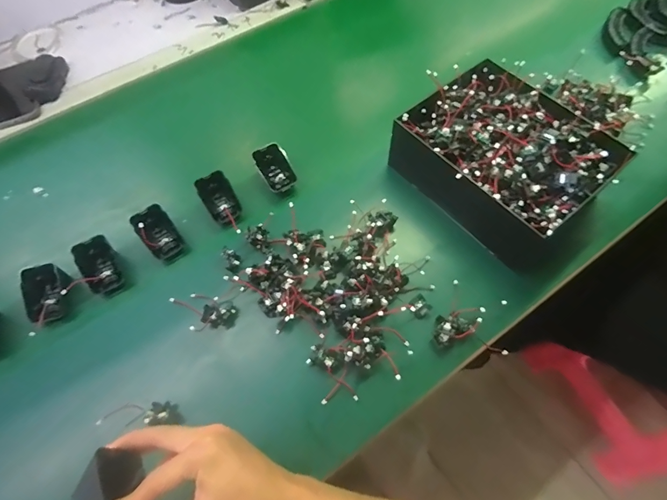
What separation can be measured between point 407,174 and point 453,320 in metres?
0.28

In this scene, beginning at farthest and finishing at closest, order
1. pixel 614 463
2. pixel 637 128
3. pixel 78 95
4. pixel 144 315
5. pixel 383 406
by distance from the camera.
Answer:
pixel 614 463, pixel 78 95, pixel 637 128, pixel 144 315, pixel 383 406

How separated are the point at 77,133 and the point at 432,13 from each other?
27.08 inches

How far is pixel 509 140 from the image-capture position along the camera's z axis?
0.47 meters

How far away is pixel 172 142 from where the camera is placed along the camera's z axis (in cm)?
68.5

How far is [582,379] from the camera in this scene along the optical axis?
1.00 meters

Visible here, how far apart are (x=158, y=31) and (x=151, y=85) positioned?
0.18 meters

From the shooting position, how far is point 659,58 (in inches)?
25.32

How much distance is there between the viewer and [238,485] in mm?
282

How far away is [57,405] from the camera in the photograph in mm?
459

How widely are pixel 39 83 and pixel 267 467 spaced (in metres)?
0.72

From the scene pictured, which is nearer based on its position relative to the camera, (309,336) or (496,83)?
(309,336)

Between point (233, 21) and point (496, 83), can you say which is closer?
point (496, 83)

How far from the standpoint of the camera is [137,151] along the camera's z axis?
65.8 cm

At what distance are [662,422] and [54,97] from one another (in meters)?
1.45

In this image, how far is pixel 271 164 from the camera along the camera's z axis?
560 millimetres

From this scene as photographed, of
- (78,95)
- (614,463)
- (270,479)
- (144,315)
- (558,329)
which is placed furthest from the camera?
(614,463)

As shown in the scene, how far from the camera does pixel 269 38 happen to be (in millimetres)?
726

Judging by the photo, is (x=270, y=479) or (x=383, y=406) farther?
(x=383, y=406)

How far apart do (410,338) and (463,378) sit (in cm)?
72.0

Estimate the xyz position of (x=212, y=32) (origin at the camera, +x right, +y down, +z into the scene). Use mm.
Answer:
(-235, -423, 755)

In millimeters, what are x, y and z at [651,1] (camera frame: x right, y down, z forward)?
(562, -439, 686)

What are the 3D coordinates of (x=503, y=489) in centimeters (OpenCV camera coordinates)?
(42.3, 59.5, 96.3)
